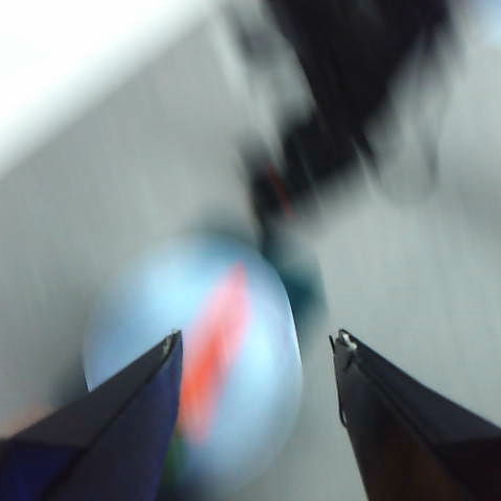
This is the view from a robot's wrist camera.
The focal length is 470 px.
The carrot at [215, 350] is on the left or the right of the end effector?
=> left
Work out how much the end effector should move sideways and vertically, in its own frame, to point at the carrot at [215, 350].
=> 4.4 centimeters to the left, 18.0 centimeters down
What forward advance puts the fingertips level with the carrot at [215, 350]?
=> 29.3 centimeters
